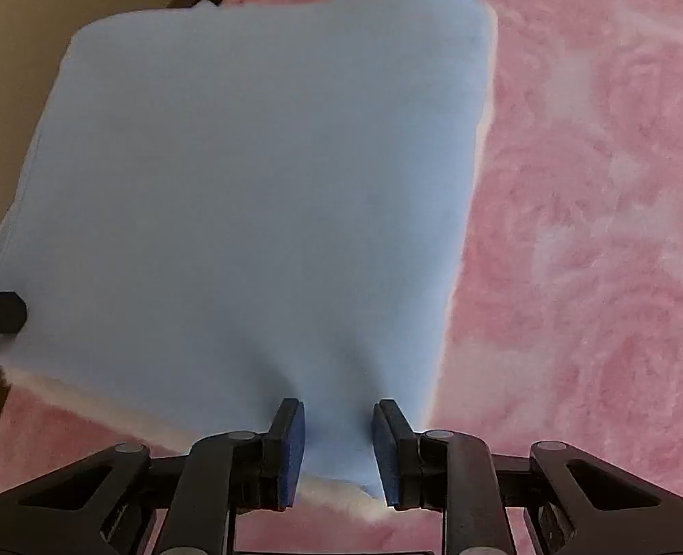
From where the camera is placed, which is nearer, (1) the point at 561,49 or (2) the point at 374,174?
(2) the point at 374,174

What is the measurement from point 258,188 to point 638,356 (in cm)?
19.2

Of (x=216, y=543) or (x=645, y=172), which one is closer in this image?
(x=216, y=543)

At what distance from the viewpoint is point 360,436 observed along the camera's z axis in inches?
6.07

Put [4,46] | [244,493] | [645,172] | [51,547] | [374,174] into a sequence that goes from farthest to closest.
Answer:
[4,46] > [645,172] > [374,174] > [244,493] > [51,547]

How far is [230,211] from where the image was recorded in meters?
0.204

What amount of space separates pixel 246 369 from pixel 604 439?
16.1 cm

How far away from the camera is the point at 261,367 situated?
0.168 metres

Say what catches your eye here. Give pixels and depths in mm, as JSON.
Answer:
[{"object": "folded blue cloth", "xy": [252, 199], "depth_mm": 204}, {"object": "pink bed", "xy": [676, 158], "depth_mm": 252}]

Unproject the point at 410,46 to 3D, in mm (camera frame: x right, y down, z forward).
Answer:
(33, -109, 223)

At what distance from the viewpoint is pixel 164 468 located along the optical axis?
0.085 metres

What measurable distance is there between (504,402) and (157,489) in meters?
0.178

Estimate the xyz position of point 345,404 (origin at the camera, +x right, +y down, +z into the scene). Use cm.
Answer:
(0.1, 4.0, 15.9)

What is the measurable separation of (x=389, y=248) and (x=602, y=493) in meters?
0.127

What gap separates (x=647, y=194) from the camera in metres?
0.249

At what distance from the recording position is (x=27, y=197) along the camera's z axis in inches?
8.85

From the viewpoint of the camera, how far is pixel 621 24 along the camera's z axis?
1.003 feet

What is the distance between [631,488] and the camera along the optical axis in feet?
0.230
